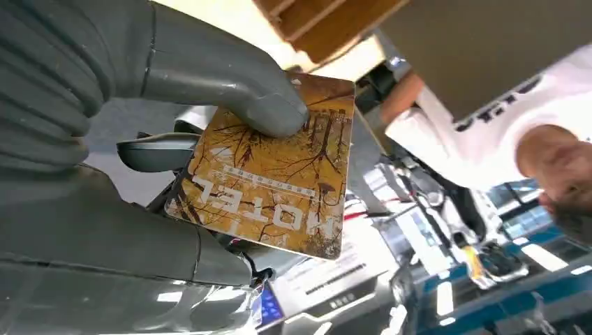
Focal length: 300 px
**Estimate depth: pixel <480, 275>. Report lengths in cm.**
182.5 cm

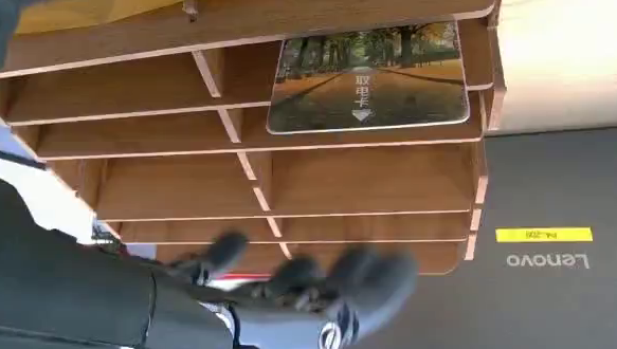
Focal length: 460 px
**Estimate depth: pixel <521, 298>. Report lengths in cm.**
36.5 cm

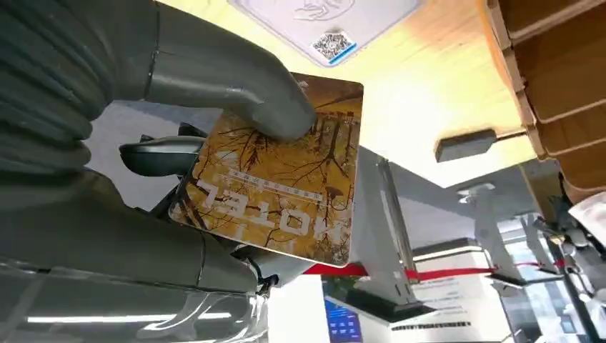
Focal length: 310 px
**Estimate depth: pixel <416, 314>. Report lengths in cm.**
125.8 cm

